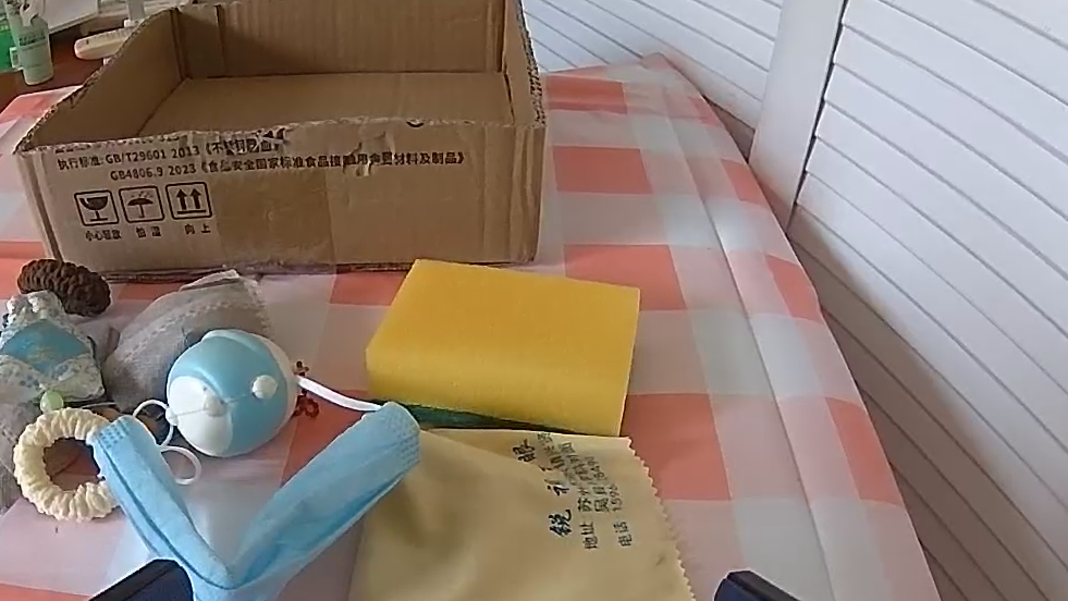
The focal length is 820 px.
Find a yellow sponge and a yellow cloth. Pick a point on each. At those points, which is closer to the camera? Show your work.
Yellow sponge: pixel (498, 343), depth ≈ 30.8 cm
Yellow cloth: pixel (511, 540), depth ≈ 26.7 cm
Comparison: 26.7 < 30.8
Closer: yellow cloth
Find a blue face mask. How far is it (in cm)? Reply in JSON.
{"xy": [371, 456], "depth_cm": 25.4}
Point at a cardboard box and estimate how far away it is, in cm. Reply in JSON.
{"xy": [347, 127], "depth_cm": 33.9}
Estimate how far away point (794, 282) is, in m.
0.39
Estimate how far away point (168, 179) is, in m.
0.35
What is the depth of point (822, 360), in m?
0.35
